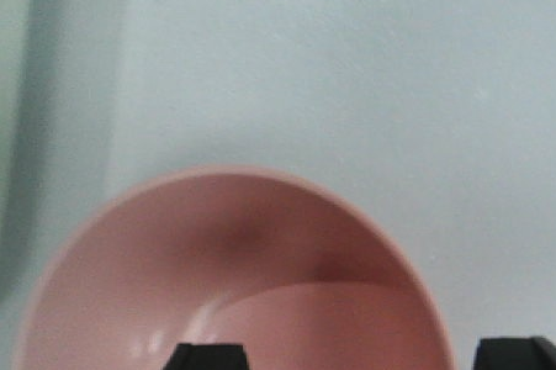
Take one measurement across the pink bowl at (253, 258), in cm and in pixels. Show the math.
Actual size: about 12.8 cm
Edges: (19, 349), (448, 349)
Size in the image = 448 - 19 = 429 px
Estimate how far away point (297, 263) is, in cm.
21.3
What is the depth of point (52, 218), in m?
0.247
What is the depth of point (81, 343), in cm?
20.0
